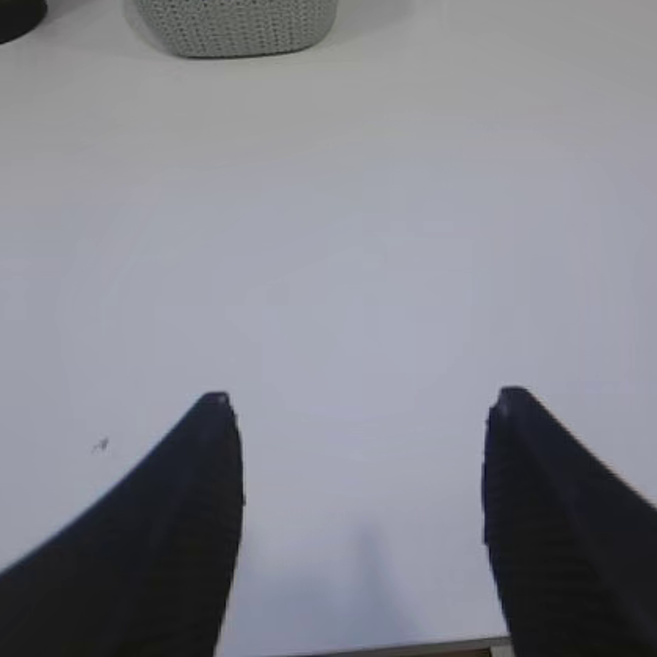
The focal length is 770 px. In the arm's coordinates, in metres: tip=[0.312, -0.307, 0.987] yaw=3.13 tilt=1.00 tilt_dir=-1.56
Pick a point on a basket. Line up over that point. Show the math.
Basket: pixel (273, 5)
Going straight down, the gripper lands at: (371, 620)
Offset right in the picture ≈ -0.054 m
Offset up in the picture ≈ 0.363 m
Picture right, in the arm's axes = (cos(yaw), sin(yaw)) = (cos(3.13), sin(3.13)) = (-1.000, 0.012)
Picture up, in the arm's axes = (-sin(yaw), cos(yaw)) = (-0.012, -1.000)
Move = offset right * picture right + offset up * picture up = -0.054 * (-1.000, 0.012) + 0.363 * (-0.012, -1.000) = (0.050, -0.364) m
Target = tip + move = (0.312, -0.307) + (0.050, -0.364) = (0.362, -0.671) m
Length of the move = sqrt(0.050^2 + (-0.364)^2) = 0.367 m
Lined up to begin with (within 0.02 m)? 0.367 >= 0.02, so no
